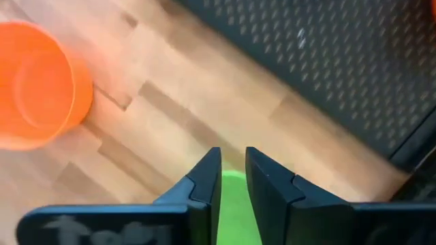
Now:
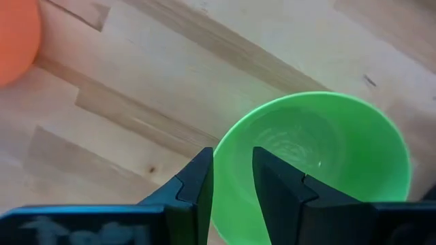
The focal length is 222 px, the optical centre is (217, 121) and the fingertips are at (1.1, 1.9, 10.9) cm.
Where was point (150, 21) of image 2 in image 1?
[155, 110]
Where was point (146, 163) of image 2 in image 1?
[133, 198]
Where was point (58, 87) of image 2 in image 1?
[89, 139]
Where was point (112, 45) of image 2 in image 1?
[129, 120]
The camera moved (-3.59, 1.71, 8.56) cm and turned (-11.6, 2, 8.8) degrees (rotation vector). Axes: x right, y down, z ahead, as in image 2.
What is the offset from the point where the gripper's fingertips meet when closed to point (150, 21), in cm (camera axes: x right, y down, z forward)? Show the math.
Match in image 1: (155, 110)
Lens distortion: small
With the camera's turn undone = (155, 110) rotated by (11.6, -2, -8.8) degrees = (140, 74)
Disparity in y = 74 - 21 = 53 px
Pixels from centre = 74 - 121 = -47 px
Depth = (focal length * move down - pixels from centre * move ahead) / disparity = (222 * 1.71 - (-47) * 8.56) / 53 = (379.62 - (-402.32)) / 53 = 781.94 / 53 = 14.8 cm
Right of the camera = (x - centre x) * depth / focal length = (150 - 217) * 14.8 / 222 = -4.5 cm
Down from the camera = (y - centre y) * depth / focal length = (21 - 121) * 14.8 / 222 = -6.7 cm
Offset = (right, down, depth) - fingertips = (-4.5, -6.7, 14.8) - (1.1, 1.9, 10.9) = (-5.6, -8.6, 3.9) cm
Between the fingers? no
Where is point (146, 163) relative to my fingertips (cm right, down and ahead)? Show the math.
Match in image 1: (133, 198)
Lens distortion: small
With the camera's turn undone = (133, 198) rotated by (11.6, -2, -8.8) degrees = (138, 163)
Disparity in x = 138 - 146 = -8 px, too small to triangulate
Depth: about 17.4 cm
Right of the camera = (x - centre x) * depth / focal length = (146 - 217) * 17.4 / 222 = -5.6 cm
Down from the camera = (y - centre y) * depth / focal length = (163 - 121) * 17.4 / 222 = 3.3 cm
Offset = (right, down, depth) - fingertips = (-5.6, 3.3, 17.4) - (1.1, 1.9, 10.9) = (-6.7, 1.4, 6.5) cm
Between the fingers? no
